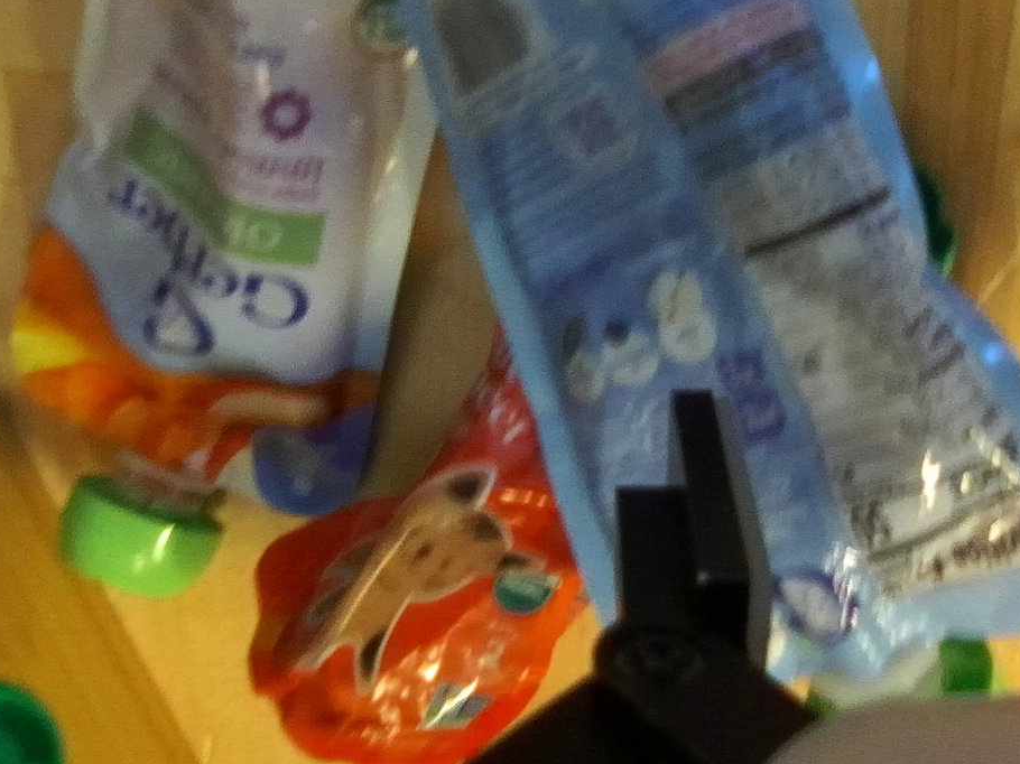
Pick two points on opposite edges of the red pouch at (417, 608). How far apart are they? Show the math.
Physical size ≈ 6.3 cm
Edges: (284, 727), (550, 492)
Size in pixels = sqrt((550 - 284)^2 + (727 - 492)^2) = 355 px
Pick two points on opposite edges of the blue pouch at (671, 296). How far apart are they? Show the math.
Physical size ≈ 6.7 cm
Edges: (522, 370), (911, 178)
Size in pixels = sqrt((911 - 522)^2 + (370 - 178)^2) = 434 px
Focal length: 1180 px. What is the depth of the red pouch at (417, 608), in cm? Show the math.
Depth = focal length * physical size / size in pixels = 1180 * 6.3 / 355 = 20.9 cm
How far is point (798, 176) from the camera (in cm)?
15.7
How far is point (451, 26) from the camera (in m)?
0.171
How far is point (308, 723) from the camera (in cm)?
20.6
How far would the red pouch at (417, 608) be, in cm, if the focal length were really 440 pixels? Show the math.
Depth = focal length * physical size / size in pixels = 440 * 6.3 / 355 = 7.8 cm
